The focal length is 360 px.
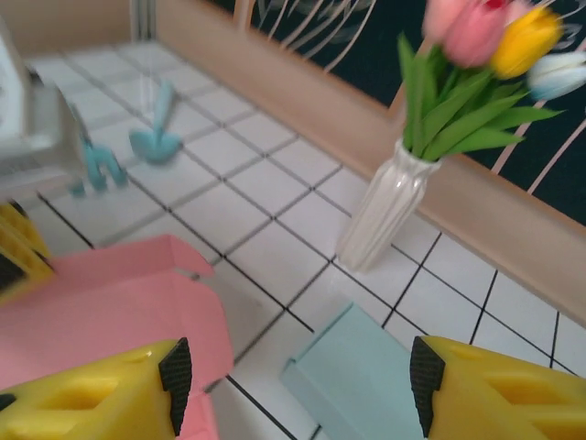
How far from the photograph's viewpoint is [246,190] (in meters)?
0.531

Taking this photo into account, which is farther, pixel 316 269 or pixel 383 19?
pixel 383 19

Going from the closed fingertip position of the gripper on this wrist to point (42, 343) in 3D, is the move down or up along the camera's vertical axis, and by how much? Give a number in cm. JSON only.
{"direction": "down", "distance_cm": 4.7}

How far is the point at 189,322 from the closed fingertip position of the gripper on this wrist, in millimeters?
200

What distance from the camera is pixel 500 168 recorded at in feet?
1.728

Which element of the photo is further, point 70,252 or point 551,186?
point 551,186

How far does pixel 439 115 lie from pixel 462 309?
0.294 m

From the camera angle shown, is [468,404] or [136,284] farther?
[136,284]

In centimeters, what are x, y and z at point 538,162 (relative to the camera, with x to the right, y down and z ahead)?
(34.0, -8.4, 49.5)

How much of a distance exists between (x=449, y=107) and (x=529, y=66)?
0.195 feet

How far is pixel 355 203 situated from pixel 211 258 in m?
0.256

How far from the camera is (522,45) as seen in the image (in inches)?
9.69

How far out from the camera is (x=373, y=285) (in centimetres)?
47.2

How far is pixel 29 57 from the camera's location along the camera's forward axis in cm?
61.1

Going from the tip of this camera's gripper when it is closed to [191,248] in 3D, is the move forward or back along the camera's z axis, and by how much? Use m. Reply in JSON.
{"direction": "forward", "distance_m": 0.157}

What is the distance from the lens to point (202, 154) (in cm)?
55.9

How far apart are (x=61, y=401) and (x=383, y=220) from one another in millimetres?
371

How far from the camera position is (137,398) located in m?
0.066

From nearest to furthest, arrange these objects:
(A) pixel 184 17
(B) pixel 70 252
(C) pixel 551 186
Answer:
(B) pixel 70 252 < (C) pixel 551 186 < (A) pixel 184 17

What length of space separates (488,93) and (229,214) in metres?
0.328

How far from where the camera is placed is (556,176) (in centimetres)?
49.1

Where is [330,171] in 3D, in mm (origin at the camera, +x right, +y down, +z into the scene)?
(64, -89, 618)

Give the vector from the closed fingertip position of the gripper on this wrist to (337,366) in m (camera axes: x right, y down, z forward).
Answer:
(0.040, 0.099, 0.246)

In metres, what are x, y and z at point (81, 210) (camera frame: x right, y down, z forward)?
(-0.254, -0.016, 0.430)

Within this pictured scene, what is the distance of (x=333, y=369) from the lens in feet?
1.099

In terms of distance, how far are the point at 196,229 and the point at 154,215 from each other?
0.182 feet

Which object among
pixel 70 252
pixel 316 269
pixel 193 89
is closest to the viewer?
pixel 70 252
